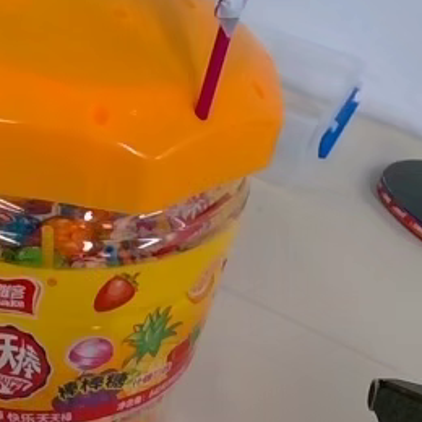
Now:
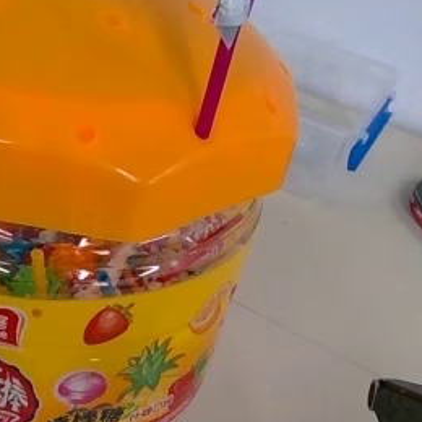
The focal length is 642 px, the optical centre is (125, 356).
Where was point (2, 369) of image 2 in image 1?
[18, 337]
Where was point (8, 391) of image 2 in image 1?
[23, 359]
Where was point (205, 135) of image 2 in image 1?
[204, 116]
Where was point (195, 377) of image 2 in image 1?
[190, 345]
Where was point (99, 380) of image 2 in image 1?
[107, 346]
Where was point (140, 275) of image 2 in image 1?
[140, 246]
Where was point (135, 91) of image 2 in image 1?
[142, 77]
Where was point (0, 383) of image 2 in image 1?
[15, 351]
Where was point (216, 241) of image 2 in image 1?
[205, 218]
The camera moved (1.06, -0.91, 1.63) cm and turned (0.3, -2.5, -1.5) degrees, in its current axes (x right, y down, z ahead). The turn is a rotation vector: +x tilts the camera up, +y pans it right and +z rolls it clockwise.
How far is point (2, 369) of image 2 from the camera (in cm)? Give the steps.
In image 1: (18, 337)
Lens distortion: small
Without the rotation = (18, 337) rotated by (-0.3, 2.5, 1.5) degrees = (47, 338)
Parallax in x = 47 - 2 = 45 px
Pixels from centre = 47 - 125 = -78 px
Depth = (focal length * move right - pixels from centre * move ahead) / parallax = (642 * 1.06 - (-78) * 1.63) / 45 = (680.52 - (-127.14)) / 45 = 807.66 / 45 = 17.9 cm
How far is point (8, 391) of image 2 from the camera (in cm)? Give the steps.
In image 1: (23, 359)
Lens distortion: small
Without the rotation = (23, 359) rotated by (-0.3, 2.5, 1.5) degrees = (51, 360)
Parallax in x = 51 - 8 = 43 px
Pixels from centre = 51 - 125 = -74 px
Depth = (focal length * move right - pixels from centre * move ahead) / parallax = (642 * 1.06 - (-74) * 1.63) / 43 = (680.52 - (-120.62)) / 43 = 801.14 / 43 = 18.6 cm
